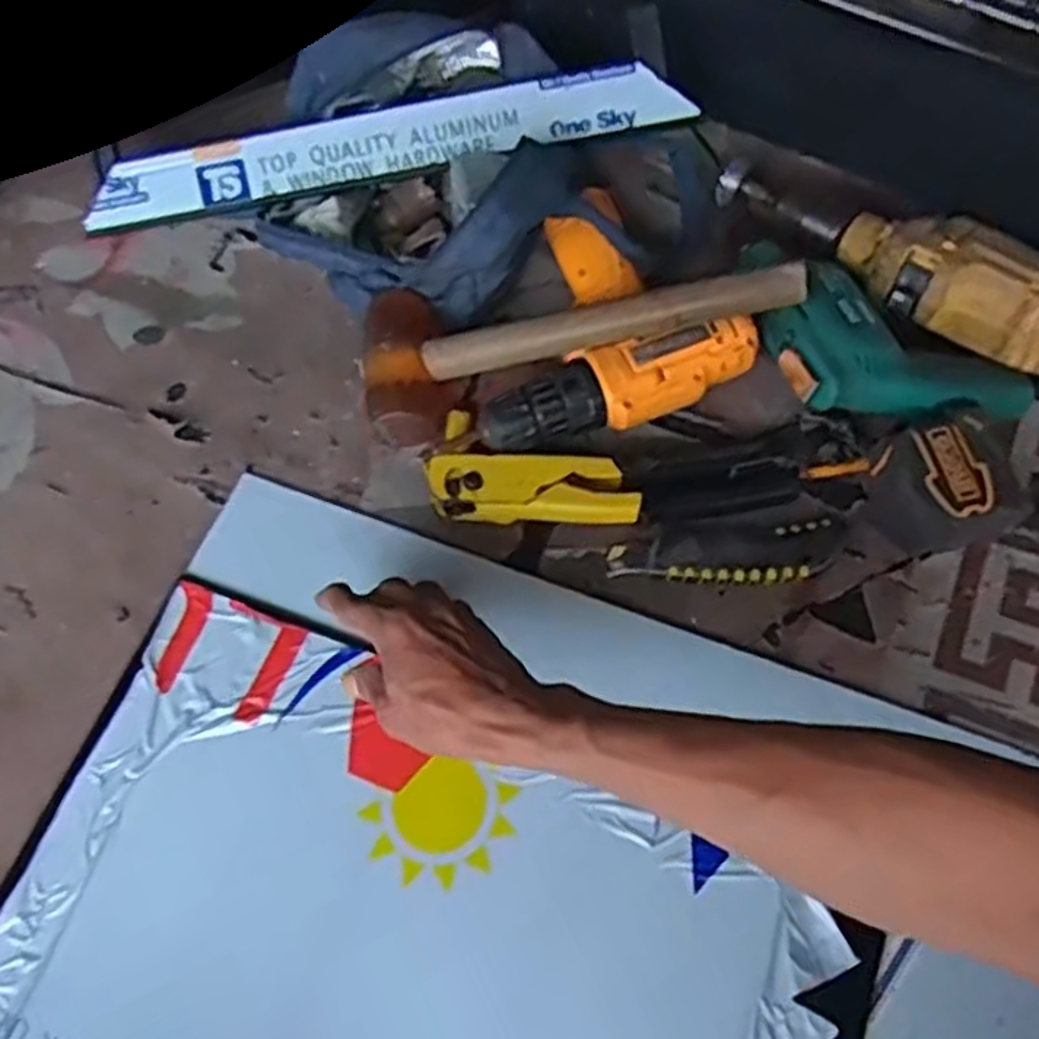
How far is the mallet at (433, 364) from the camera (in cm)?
61.7
